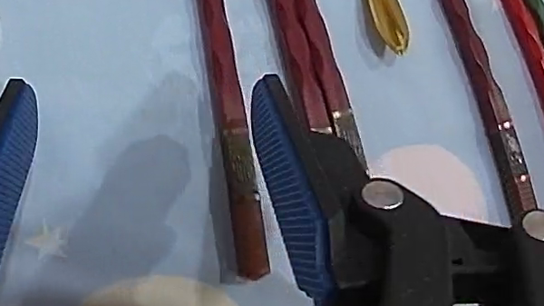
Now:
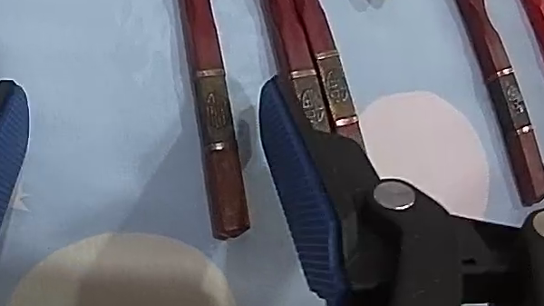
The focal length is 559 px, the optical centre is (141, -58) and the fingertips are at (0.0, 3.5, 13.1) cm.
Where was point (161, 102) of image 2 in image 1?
[188, 155]
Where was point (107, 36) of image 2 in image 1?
[137, 94]
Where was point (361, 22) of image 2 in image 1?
[374, 80]
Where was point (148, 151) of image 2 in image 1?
[176, 200]
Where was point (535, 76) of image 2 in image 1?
[534, 128]
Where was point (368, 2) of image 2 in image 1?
[381, 61]
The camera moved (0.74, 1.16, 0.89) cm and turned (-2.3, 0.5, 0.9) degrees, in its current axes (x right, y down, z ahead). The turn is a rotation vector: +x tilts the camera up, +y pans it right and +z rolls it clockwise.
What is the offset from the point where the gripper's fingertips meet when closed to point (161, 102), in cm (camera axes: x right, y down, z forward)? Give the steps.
Match in image 1: (188, 155)
Lens distortion: too large to triangulate
Estimated depth ≈ 13.1 cm
Right of the camera ≈ 0.5 cm
Down from the camera ≈ 3.9 cm
Offset = (right, down, depth) - fingertips = (0.5, 3.9, 13.1) - (0.0, 3.5, 13.1) = (0.5, 0.4, 0.0) cm
Is that point where the fingertips would close? yes
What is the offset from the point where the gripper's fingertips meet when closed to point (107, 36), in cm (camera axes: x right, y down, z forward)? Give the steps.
Match in image 1: (137, 94)
Lens distortion: too large to triangulate
Estimated depth ≈ 14.0 cm
Right of the camera = (x - centre x) * depth / focal length = (107 - 141) * 14.0 / 559 = -0.9 cm
Down from the camera = (y - centre y) * depth / focal length = (36 - (-58)) * 14.0 / 559 = 2.4 cm
Offset = (right, down, depth) - fingertips = (-0.9, 2.4, 14.0) - (0.0, 3.5, 13.1) = (-0.9, -1.1, 0.9) cm
Is that point where the fingertips would close? maybe
